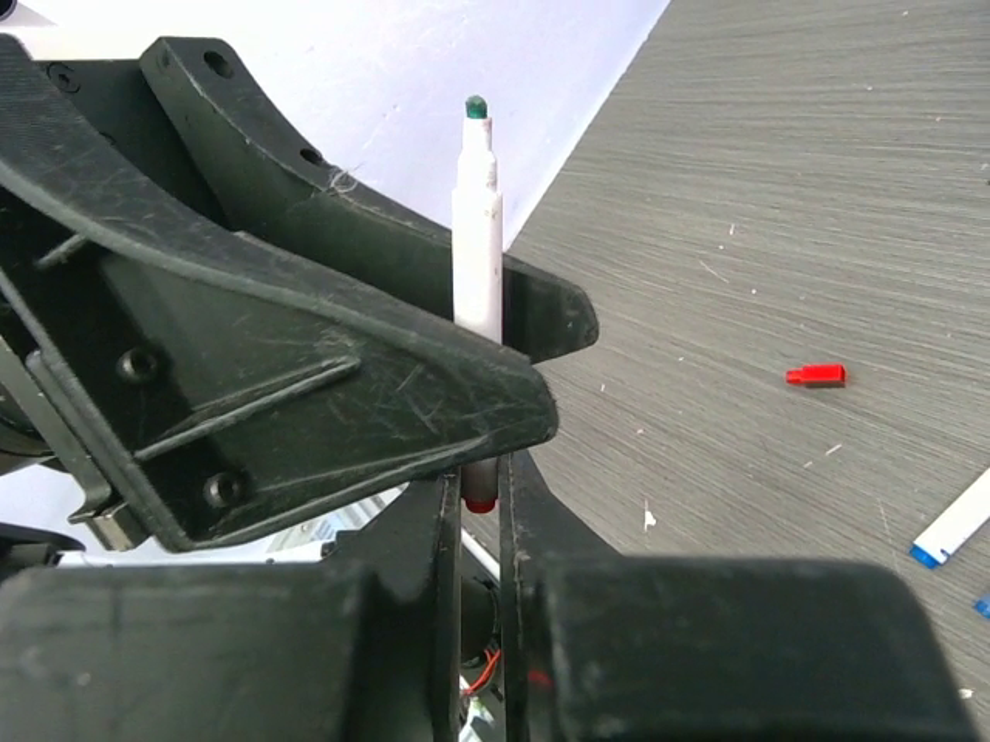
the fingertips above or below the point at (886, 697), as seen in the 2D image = Above.
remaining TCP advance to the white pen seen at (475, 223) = 0.008 metres.
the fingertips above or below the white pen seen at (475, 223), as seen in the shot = Below.
